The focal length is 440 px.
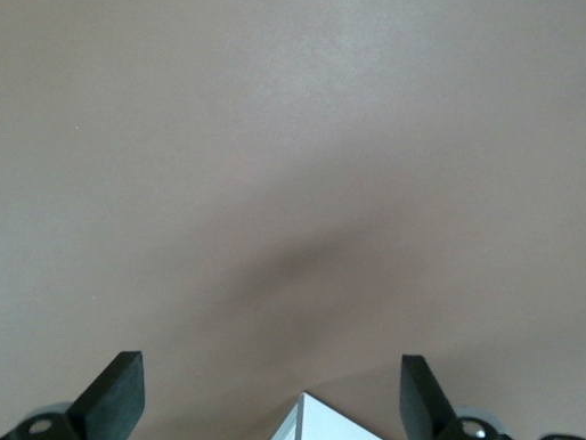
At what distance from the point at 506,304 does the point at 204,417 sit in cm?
32.5

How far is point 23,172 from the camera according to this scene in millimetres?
420

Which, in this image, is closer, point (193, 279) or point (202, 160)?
point (202, 160)

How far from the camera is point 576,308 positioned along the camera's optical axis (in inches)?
16.25

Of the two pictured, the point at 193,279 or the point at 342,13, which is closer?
the point at 342,13

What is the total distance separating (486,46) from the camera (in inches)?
14.40

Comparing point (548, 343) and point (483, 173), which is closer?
point (483, 173)

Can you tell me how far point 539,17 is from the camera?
35.7 cm

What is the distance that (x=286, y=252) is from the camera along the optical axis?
16.54 inches

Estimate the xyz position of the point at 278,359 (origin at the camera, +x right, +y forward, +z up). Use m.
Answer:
(-0.014, 0.446, -0.139)

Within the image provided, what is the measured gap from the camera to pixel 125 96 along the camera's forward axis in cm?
39.7

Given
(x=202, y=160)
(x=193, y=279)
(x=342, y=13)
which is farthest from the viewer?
(x=193, y=279)

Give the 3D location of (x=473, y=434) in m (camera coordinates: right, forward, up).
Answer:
(0.042, 0.102, -0.050)

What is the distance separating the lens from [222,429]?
468 millimetres

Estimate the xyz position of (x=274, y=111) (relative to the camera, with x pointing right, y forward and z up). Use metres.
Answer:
(-0.017, 0.391, 0.097)

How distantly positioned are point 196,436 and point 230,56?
0.384 metres

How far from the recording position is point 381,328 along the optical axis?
431mm

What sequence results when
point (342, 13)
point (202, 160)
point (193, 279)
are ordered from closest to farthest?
point (342, 13)
point (202, 160)
point (193, 279)

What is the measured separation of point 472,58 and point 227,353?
359 mm

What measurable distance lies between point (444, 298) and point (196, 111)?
0.948 feet

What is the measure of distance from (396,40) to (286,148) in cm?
13.3

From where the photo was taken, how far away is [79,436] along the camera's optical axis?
11.5 cm

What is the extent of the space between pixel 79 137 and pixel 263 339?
26.0cm
